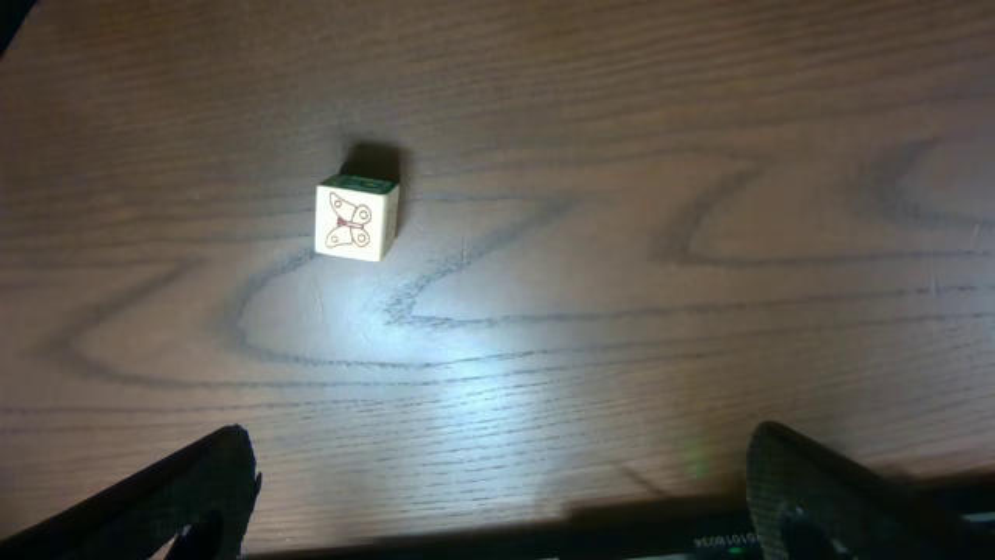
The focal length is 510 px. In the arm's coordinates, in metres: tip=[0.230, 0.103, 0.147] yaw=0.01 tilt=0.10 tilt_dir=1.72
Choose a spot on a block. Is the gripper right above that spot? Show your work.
Block: pixel (358, 199)
Where the gripper would land: (499, 242)
Error right in the image ≈ -0.060 m
Error up in the image ≈ 0.026 m
Image right, in the arm's axes = (cos(yaw), sin(yaw)) = (cos(0.01), sin(0.01)) = (1.000, 0.010)
Image up, in the arm's axes = (-sin(yaw), cos(yaw)) = (-0.010, 1.000)
Move = error right × image right + error up × image up = -0.060 × (1.000, 0.010) + 0.026 × (-0.010, 1.000) = (-0.060, 0.025) m
Target = tip + move = (0.230, 0.103) + (-0.060, 0.025) = (0.170, 0.128) m
Length of the move = √((-0.060)² + 0.025²) = 0.065 m
Lined up (within 0.02 m)? 0.065 ≥ 0.02, so no
